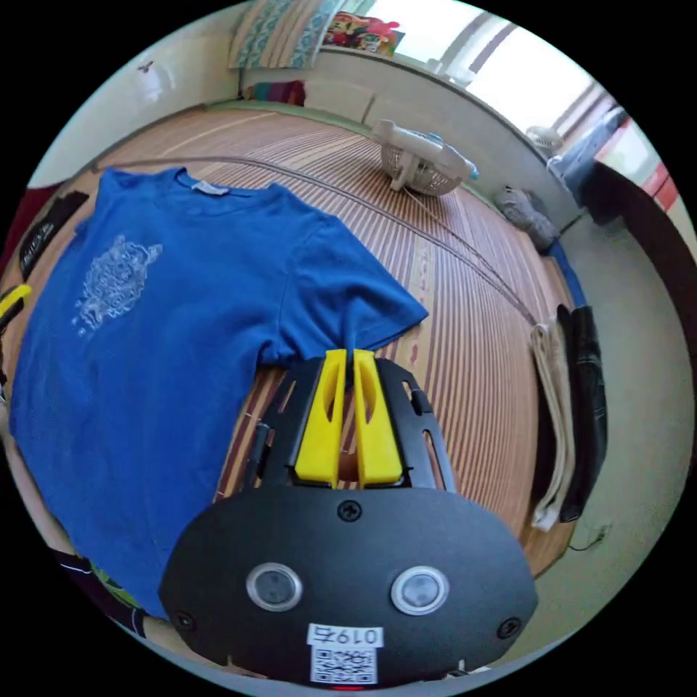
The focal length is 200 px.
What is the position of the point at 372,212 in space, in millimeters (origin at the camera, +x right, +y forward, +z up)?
(49, 434, 344)

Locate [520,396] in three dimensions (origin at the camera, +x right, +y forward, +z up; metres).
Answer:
(0.408, 0.390, -0.106)

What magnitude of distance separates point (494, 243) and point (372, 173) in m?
0.566

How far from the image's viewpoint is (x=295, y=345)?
0.230 meters

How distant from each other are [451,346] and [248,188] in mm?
550

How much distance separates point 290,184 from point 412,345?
1.538ft

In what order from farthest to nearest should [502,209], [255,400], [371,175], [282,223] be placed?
[502,209] → [371,175] → [282,223] → [255,400]

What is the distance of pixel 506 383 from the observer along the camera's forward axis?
38.1 centimetres

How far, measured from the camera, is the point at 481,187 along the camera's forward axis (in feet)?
3.612

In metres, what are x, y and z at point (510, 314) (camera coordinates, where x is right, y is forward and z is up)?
(0.461, 0.489, 0.112)

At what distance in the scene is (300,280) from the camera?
26.6 cm

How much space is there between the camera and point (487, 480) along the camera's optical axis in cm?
28.2

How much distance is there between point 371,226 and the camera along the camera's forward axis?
0.404 metres

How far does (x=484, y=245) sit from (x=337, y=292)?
70.0cm

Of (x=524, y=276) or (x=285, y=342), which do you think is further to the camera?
(x=524, y=276)

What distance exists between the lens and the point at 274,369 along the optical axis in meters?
0.229

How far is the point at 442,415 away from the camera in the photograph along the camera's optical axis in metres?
0.295

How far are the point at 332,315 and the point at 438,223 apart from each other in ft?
1.755

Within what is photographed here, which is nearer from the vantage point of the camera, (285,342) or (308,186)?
(285,342)

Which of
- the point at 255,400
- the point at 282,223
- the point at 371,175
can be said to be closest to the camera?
the point at 255,400

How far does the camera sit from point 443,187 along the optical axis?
0.577m

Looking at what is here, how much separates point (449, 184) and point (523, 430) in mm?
824

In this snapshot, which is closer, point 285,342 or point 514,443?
point 285,342
